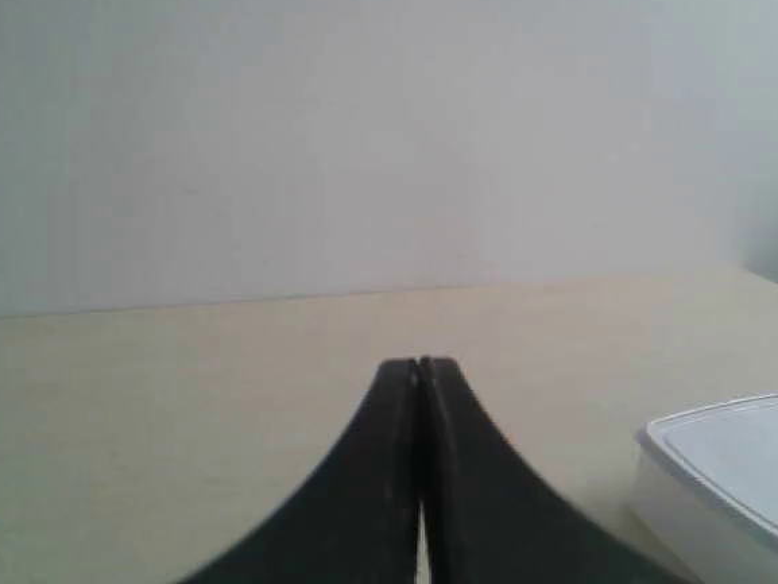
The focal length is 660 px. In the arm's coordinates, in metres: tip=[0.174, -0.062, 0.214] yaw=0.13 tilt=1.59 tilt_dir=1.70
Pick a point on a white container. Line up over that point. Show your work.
White container: pixel (751, 470)
Spot straight below the gripper: below the image
Offset right in the image ≈ 0.253 m
Offset up in the image ≈ 0.255 m
Image right, in the arm's axes = (cos(yaw), sin(yaw)) = (cos(0.13), sin(0.13)) = (0.992, 0.130)
Image up, in the arm's axes = (-sin(yaw), cos(yaw)) = (-0.130, 0.992)
Move = offset right × image right + offset up × image up = 0.253 × (0.992, 0.130) + 0.255 × (-0.130, 0.992) = (0.218, 0.286) m
Goal = tip + move = (0.174, -0.062) + (0.218, 0.286) = (0.392, 0.224) m
Length of the move = √(0.218² + 0.286²) = 0.360 m
Already lined up (within 0.02 m)? 0.360 ≥ 0.02, so no
